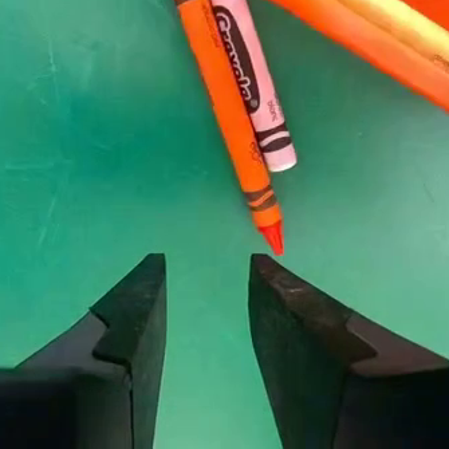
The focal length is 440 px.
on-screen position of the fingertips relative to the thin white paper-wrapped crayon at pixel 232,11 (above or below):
below
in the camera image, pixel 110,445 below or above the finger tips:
below
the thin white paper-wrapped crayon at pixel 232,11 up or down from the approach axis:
up
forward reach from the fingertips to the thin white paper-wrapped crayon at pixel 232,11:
24 millimetres
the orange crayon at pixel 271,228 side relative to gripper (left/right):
right
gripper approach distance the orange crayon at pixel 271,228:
27 millimetres
